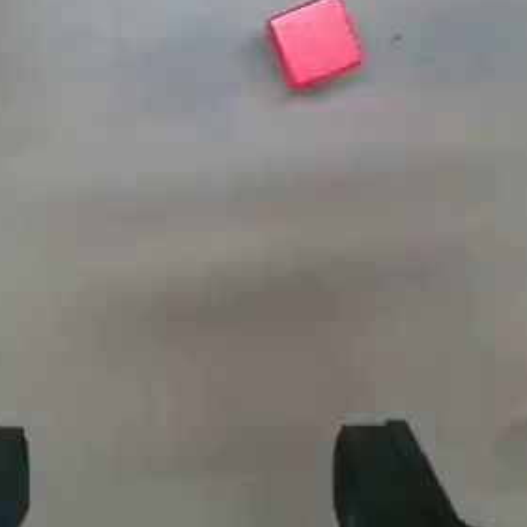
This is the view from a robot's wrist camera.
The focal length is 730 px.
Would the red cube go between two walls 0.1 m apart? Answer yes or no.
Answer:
yes
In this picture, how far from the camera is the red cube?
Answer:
0.456 m
